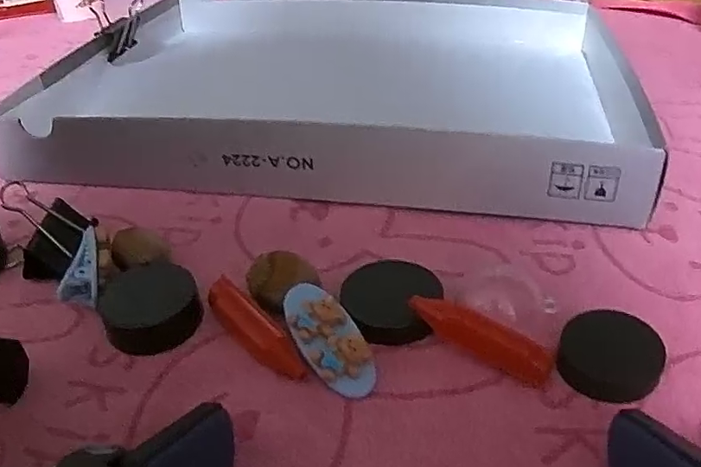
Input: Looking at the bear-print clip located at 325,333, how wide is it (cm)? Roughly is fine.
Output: 2
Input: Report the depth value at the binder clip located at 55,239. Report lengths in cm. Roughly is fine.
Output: 21
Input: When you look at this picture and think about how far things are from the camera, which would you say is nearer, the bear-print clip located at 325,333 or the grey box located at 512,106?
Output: bear-print clip
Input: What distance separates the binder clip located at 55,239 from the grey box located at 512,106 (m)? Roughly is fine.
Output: 0.23
